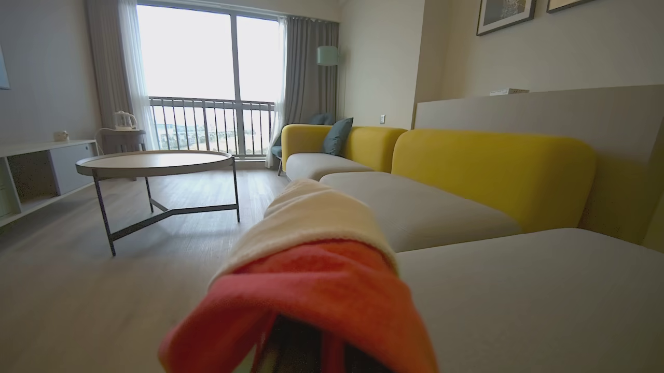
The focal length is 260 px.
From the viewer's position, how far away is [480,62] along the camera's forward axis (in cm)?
175.1

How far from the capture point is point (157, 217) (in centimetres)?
148.7

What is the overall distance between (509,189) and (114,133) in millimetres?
3432

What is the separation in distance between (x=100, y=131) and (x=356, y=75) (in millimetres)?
2794

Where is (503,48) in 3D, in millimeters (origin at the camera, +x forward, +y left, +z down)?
(1584, -1080, -859)

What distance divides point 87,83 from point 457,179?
11.650 feet

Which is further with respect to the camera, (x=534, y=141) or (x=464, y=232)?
(x=534, y=141)

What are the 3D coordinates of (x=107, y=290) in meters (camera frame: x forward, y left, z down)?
(1.019, 0.927, 0.436)

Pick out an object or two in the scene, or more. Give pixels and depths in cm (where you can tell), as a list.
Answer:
- round coffee table [155,163]: 126.5 cm
- clothing [312,258]

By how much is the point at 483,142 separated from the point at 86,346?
5.431 feet

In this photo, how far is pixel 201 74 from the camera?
124.95 inches

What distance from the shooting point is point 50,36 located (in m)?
2.014

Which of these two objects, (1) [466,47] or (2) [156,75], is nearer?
(1) [466,47]

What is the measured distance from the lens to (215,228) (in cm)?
161.9

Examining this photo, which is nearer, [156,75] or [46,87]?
[46,87]

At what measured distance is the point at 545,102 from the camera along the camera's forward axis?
3.663 ft

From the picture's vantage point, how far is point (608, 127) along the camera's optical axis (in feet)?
3.000

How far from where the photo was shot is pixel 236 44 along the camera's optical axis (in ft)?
10.534
